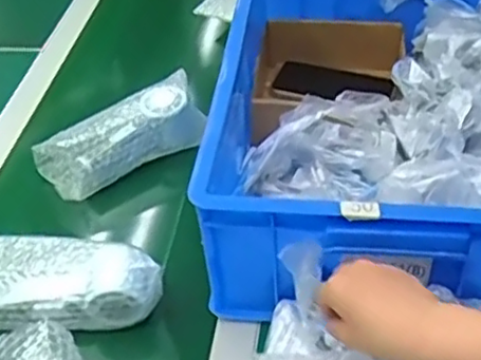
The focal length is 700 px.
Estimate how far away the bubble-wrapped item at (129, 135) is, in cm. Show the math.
Endpoints: (44, 179), (193, 101)
Actual size ≈ 20.2 cm
Size in pixels = √((193 − 44)² + (179 − 101)²) = 168 px
Distance from the camera = focal length × actual size / size in pixels = 700 × 20.2 / 168 = 84.2 cm
